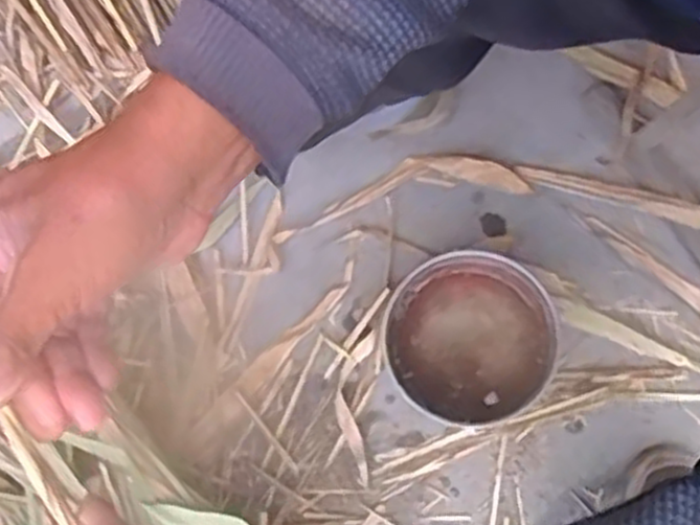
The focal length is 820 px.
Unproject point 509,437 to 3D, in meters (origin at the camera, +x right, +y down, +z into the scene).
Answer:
(0.157, 0.173, 0.803)

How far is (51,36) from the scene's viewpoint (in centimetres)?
81.2

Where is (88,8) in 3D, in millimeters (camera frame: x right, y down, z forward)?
(-256, -248, 802)

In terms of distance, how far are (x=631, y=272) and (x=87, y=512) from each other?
2.126ft

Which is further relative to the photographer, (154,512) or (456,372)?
(456,372)

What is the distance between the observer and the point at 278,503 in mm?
801

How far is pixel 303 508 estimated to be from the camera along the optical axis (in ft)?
2.643

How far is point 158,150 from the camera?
0.299m

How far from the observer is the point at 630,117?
83.2 centimetres

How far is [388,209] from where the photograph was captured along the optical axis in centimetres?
85.0

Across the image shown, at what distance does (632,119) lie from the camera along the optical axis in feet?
2.721

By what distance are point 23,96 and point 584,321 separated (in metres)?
0.600

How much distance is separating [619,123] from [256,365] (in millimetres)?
449

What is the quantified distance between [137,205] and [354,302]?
0.561 metres

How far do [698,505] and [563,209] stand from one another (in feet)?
1.855

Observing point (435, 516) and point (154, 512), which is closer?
point (154, 512)

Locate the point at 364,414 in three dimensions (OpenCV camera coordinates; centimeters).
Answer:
(1.5, 15.3, 81.8)

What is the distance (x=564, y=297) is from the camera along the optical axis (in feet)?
2.669

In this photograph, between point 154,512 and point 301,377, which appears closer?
point 154,512

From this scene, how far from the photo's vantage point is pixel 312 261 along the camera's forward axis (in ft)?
2.783

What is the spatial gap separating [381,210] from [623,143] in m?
0.257
